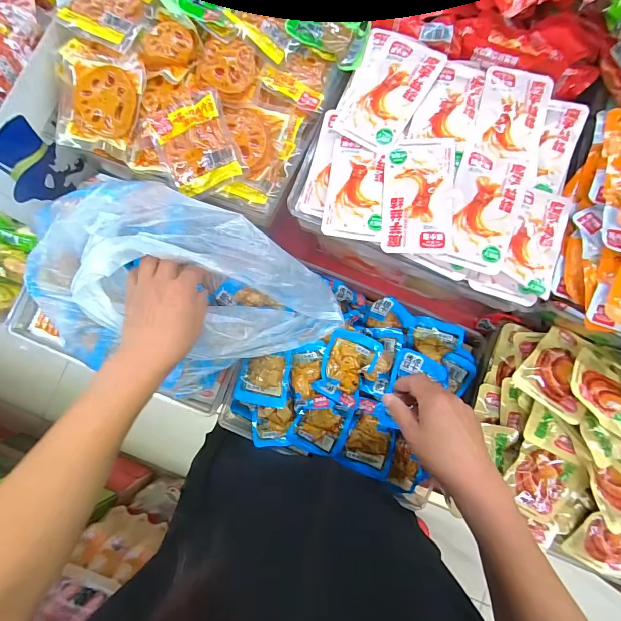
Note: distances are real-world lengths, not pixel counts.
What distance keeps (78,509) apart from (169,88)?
0.431 m

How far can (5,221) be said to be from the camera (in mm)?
537

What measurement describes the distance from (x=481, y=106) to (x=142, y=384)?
17.78 inches

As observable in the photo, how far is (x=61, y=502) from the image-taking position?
0.274m

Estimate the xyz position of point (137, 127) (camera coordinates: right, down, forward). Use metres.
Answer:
(-0.199, -0.210, 0.419)

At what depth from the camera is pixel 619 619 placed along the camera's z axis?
136.9 cm

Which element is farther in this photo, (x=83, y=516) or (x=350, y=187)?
(x=350, y=187)

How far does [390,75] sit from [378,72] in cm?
1.6

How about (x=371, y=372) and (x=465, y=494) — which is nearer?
(x=465, y=494)

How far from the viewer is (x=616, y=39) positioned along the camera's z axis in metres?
0.411

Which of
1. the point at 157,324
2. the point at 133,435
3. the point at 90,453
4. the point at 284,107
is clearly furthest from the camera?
the point at 133,435

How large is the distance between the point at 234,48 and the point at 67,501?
0.474 m

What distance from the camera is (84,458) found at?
0.942ft

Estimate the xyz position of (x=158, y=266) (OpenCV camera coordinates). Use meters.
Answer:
(-0.160, -0.046, 0.383)

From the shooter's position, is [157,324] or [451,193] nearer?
[157,324]

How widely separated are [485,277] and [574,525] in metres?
0.315

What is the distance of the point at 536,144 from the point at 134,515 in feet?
3.983

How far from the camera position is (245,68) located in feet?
1.366

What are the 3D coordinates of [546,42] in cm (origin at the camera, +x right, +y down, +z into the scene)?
(26.5, -30.1, 40.9)

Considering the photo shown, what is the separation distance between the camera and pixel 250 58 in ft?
1.376

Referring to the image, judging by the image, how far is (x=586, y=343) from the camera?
434 mm

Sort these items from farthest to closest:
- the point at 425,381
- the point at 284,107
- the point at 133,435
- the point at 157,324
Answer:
the point at 133,435 → the point at 284,107 → the point at 425,381 → the point at 157,324

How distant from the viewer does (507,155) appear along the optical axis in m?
0.396
